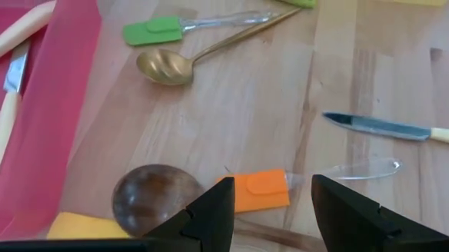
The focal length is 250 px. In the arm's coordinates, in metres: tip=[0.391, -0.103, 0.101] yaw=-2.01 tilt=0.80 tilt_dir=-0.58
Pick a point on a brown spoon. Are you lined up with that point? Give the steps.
Brown spoon: pixel (154, 195)
Spot straight below the gripper: (242, 219)
Error right in the image ~ -0.069 m
Error up in the image ~ 0.014 m
Image right, in the arm's axes = (cos(yaw), sin(yaw)) = (cos(-2.01), sin(-2.01)) = (-0.425, -0.905)
Image up, in the arm's axes = (-sin(yaw), cos(yaw)) = (0.905, -0.425)
Move = error right * image right + error up * image up = -0.069 * (-0.425, -0.905) + 0.014 * (0.905, -0.425) = (0.042, 0.056) m
New position = tip + move = (0.391, -0.103) + (0.042, 0.056) = (0.433, -0.047) m
Length of the move = sqrt(0.042**2 + 0.056**2) = 0.070 m
Lined up (within 0.02 m)? 0.070 >= 0.02, so no
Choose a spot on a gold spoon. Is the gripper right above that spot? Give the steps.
Gold spoon: pixel (166, 65)
Spot straight below the gripper: (242, 219)
Error right in the image ~ -0.075 m
Error up in the image ~ 0.137 m
Image right, in the arm's axes = (cos(yaw), sin(yaw)) = (cos(-2.01), sin(-2.01)) = (-0.425, -0.905)
Image up, in the arm's axes = (-sin(yaw), cos(yaw)) = (0.905, -0.425)
Move = error right * image right + error up * image up = -0.075 * (-0.425, -0.905) + 0.137 * (0.905, -0.425) = (0.156, 0.010) m
New position = tip + move = (0.391, -0.103) + (0.156, 0.010) = (0.547, -0.093) m
Length of the move = sqrt(0.156**2 + 0.010**2) = 0.156 m
Lined up (within 0.02 m)? 0.156 >= 0.02, so no
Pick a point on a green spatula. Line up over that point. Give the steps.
Green spatula: pixel (154, 32)
Spot straight below the gripper: (242, 219)
Error right in the image ~ -0.099 m
Error up in the image ~ 0.193 m
Image right, in the arm's axes = (cos(yaw), sin(yaw)) = (cos(-2.01), sin(-2.01)) = (-0.425, -0.905)
Image up, in the arm's axes = (-sin(yaw), cos(yaw)) = (0.905, -0.425)
Move = error right * image right + error up * image up = -0.099 * (-0.425, -0.905) + 0.193 * (0.905, -0.425) = (0.217, 0.008) m
New position = tip + move = (0.391, -0.103) + (0.217, 0.008) = (0.608, -0.095) m
Length of the move = sqrt(0.217**2 + 0.008**2) = 0.217 m
Lined up already (within 0.02 m)? 0.217 >= 0.02, so no
